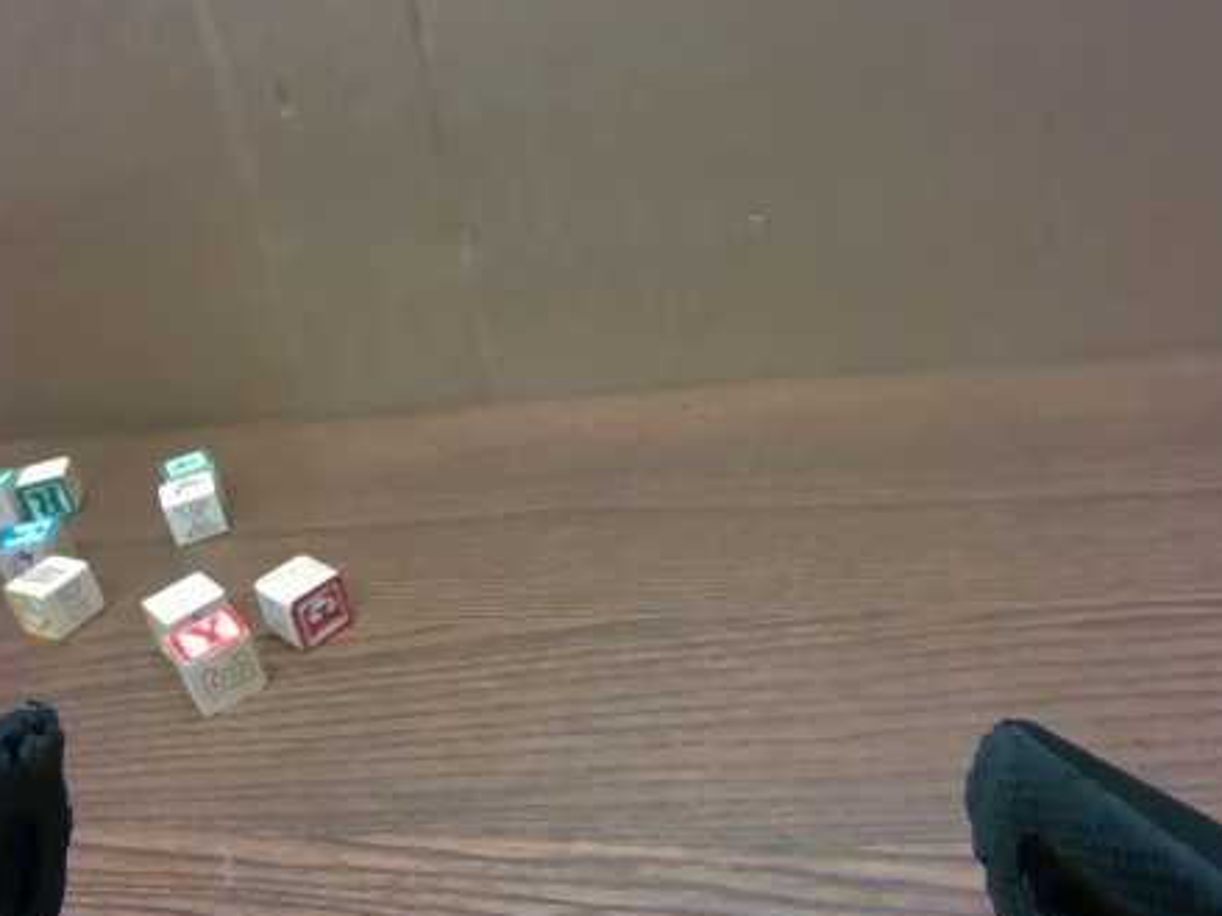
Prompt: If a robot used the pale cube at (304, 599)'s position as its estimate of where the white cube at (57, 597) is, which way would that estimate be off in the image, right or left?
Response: right

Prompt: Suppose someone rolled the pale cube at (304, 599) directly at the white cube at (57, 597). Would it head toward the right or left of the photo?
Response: left

